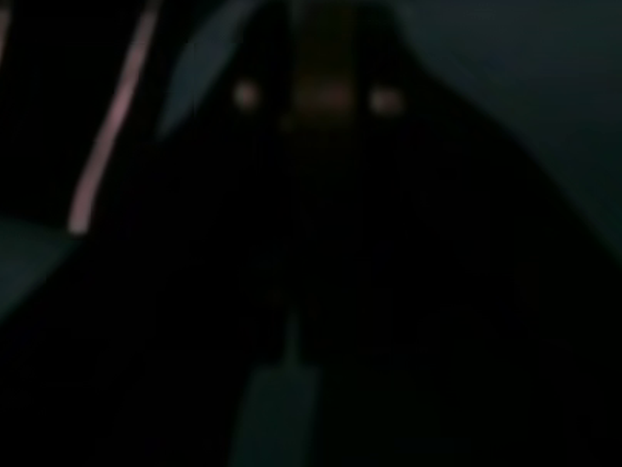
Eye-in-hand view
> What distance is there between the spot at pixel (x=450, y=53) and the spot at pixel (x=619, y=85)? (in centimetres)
2.9 centimetres
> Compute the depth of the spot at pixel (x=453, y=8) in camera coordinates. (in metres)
0.145 metres
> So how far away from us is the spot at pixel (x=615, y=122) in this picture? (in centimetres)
13.7 centimetres
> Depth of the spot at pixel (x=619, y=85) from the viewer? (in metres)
0.136 metres
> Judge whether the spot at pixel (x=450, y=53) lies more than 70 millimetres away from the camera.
yes
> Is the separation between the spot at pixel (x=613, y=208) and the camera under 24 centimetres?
yes
